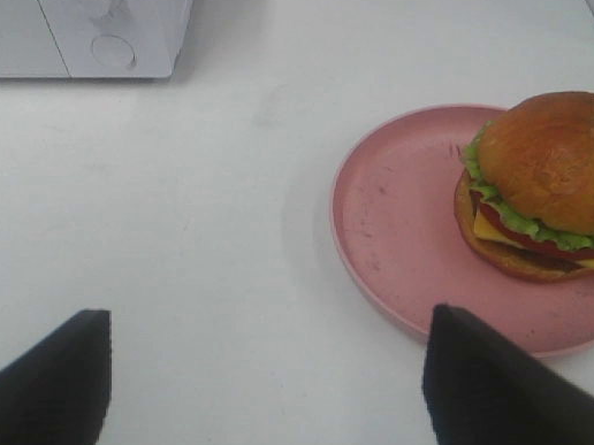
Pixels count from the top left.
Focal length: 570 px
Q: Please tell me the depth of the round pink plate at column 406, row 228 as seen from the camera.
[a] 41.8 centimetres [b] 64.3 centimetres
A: a
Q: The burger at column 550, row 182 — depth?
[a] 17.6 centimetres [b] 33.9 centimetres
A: b
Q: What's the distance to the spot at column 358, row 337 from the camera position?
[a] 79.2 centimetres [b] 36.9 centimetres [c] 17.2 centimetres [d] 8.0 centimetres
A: b
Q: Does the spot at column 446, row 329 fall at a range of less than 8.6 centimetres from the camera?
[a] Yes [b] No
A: b
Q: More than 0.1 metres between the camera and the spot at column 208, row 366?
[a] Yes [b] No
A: a
